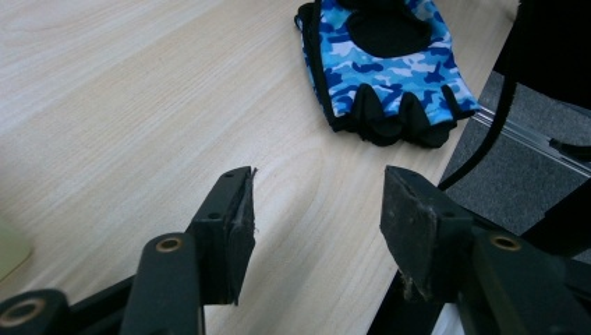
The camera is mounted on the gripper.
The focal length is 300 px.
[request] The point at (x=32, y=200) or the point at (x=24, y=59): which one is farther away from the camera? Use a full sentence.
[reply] Looking at the point at (x=32, y=200) and the point at (x=24, y=59), the one further back is the point at (x=24, y=59).
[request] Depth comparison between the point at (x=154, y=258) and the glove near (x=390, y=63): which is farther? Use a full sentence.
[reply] From the camera's viewpoint, the farther of the point at (x=154, y=258) and the glove near (x=390, y=63) is the glove near (x=390, y=63).
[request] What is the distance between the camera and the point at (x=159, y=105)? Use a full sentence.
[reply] Looking through the camera, the point at (x=159, y=105) is about 0.166 m away.
